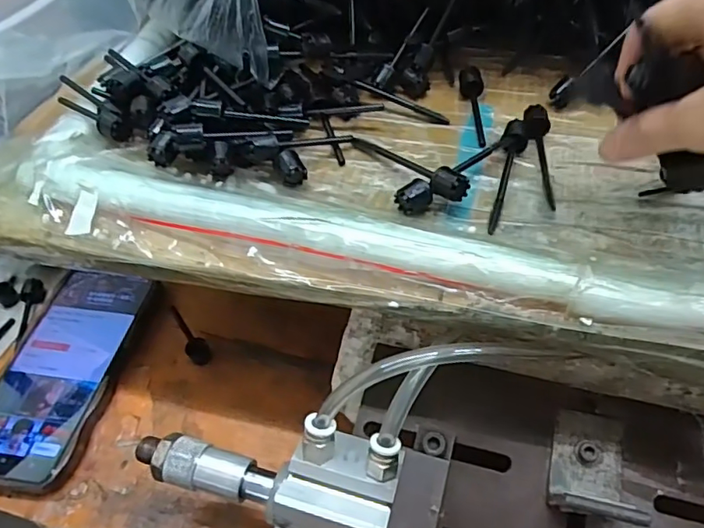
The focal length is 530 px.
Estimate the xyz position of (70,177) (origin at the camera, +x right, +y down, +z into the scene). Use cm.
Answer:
(-15.1, -4.6, 29.7)

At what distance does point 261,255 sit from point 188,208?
47mm

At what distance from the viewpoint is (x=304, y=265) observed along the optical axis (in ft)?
0.849

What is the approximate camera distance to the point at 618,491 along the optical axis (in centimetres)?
26.6

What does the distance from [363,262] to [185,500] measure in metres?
0.196

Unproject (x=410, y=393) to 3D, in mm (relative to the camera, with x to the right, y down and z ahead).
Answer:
(27, 59, 242)

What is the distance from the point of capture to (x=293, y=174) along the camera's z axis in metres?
0.290

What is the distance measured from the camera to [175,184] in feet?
0.943

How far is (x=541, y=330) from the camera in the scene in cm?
23.4

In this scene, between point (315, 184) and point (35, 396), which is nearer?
point (315, 184)

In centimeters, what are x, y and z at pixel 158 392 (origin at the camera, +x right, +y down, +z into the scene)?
(-13.4, 8.9, 37.9)

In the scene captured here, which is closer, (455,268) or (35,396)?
(455,268)

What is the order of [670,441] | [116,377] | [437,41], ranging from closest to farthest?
[670,441]
[437,41]
[116,377]

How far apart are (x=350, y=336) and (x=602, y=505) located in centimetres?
16.9

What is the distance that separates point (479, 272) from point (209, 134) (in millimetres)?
168

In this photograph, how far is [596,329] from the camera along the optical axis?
0.736 ft

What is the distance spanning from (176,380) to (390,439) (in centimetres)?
20.1

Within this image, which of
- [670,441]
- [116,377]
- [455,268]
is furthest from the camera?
[116,377]

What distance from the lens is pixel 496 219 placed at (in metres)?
0.266

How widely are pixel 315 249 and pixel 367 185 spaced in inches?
2.44

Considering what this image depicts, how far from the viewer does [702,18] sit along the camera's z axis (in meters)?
0.183

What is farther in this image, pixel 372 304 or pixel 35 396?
pixel 35 396

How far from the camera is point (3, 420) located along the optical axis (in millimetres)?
358
